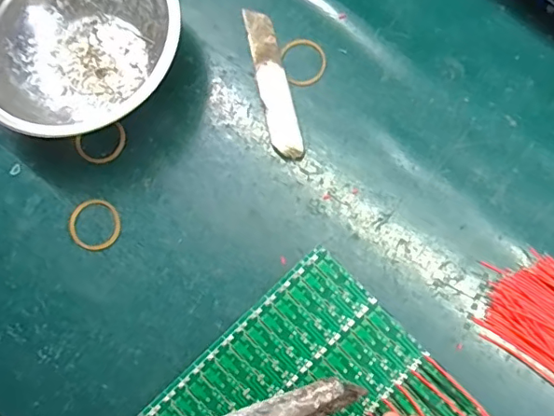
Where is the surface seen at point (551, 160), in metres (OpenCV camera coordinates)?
(0.165, -0.027, 0.310)

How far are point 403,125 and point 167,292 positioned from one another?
0.175m

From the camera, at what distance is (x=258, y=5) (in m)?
0.353

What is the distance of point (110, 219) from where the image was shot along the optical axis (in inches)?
12.81

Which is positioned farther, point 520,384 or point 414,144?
point 414,144

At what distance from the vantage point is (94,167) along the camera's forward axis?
1.099 feet

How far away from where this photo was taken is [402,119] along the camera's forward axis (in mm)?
325

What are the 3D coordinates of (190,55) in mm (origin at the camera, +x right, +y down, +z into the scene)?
(-54, -97, 350)

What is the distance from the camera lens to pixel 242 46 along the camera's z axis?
346 millimetres

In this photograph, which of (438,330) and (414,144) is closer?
(438,330)

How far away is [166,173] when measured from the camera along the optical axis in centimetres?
33.1

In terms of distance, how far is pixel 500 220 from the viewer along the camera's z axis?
30.5 cm

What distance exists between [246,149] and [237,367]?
13.1 cm

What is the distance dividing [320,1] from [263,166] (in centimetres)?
11.6

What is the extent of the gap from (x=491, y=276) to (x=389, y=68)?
0.142 metres

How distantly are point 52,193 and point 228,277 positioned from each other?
12.3 centimetres

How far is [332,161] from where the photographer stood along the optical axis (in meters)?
0.324

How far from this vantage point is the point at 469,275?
0.978 ft

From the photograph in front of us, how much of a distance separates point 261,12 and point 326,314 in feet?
0.655

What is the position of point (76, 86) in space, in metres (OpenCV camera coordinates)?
(-0.127, -0.076, 0.350)
